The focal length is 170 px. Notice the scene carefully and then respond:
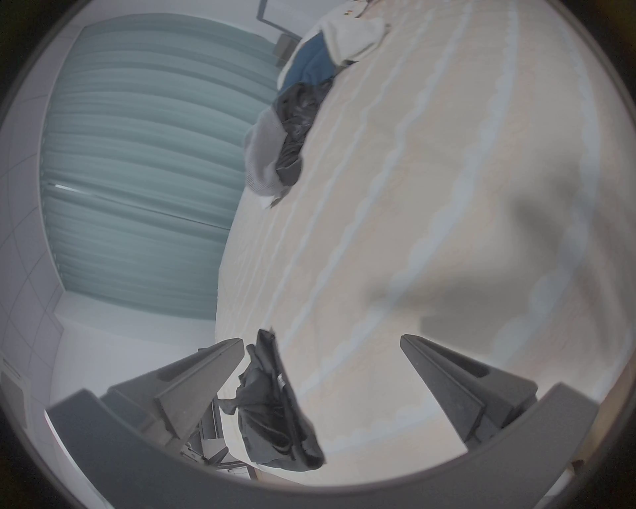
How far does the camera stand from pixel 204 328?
7.063 ft

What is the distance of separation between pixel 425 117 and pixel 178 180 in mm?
1708

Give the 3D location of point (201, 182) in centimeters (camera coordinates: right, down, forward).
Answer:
(-99.4, -62.2, 123.0)

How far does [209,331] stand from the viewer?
85.26 inches

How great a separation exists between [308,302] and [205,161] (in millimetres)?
1543

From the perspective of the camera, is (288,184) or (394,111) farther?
(288,184)

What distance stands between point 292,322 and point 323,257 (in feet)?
0.343

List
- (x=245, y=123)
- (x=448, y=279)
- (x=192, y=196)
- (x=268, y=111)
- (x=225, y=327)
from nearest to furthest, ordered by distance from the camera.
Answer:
(x=448, y=279)
(x=268, y=111)
(x=225, y=327)
(x=245, y=123)
(x=192, y=196)

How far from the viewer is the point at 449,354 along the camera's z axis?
0.056m

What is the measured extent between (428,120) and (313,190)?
0.586ft

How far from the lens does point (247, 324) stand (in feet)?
1.346

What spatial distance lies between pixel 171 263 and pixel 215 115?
5.013 ft

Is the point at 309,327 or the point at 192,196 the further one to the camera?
the point at 192,196

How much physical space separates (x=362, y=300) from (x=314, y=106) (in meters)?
0.413

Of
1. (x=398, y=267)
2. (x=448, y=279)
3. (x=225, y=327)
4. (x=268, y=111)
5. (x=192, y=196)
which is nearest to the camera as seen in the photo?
(x=448, y=279)

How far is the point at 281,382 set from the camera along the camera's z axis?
8.69 inches

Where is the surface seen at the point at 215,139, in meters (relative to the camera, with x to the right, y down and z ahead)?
(-0.807, -0.913, 1.071)

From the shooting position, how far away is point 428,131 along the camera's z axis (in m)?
0.111

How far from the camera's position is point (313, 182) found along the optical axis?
0.259 metres

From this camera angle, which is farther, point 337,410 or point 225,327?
point 225,327

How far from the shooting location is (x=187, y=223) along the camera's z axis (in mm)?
1376

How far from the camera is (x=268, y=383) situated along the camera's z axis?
23.1 cm

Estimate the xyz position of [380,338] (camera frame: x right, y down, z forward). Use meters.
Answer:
(0.048, 0.063, 0.119)
